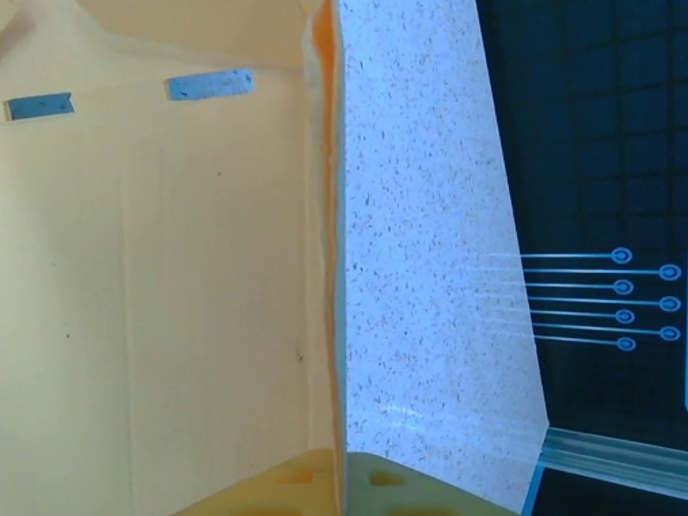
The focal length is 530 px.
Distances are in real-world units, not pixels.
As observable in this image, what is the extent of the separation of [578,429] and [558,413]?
0.033m

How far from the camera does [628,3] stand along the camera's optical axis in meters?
0.391

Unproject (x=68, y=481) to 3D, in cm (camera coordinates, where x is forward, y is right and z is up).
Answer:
(15.4, -8.2, -6.7)

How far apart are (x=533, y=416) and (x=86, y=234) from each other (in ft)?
1.787

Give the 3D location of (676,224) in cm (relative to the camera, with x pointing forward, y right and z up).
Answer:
(46.2, 28.8, 2.9)

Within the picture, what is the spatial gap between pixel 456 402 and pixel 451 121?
8.14 inches

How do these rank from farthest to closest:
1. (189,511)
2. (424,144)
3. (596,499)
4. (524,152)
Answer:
1. (596,499)
2. (524,152)
3. (424,144)
4. (189,511)

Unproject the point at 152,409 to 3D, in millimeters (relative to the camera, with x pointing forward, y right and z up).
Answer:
(173, -64, -50)

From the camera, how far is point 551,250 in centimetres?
53.2

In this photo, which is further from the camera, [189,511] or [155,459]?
[155,459]

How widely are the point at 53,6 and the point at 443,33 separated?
0.274 meters

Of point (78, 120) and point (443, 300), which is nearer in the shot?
point (78, 120)

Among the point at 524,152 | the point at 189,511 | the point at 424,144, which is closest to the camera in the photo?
the point at 189,511

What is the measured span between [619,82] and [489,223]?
0.146 meters

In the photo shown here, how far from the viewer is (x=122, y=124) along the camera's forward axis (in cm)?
17.2

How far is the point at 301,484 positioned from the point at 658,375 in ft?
1.943

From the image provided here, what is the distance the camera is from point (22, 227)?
0.149m

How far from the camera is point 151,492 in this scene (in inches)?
6.65

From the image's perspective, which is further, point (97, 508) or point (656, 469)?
point (656, 469)

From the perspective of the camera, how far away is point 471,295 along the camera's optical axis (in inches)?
16.56

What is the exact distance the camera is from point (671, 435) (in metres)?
0.590

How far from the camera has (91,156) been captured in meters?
0.164

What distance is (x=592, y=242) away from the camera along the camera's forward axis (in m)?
0.507
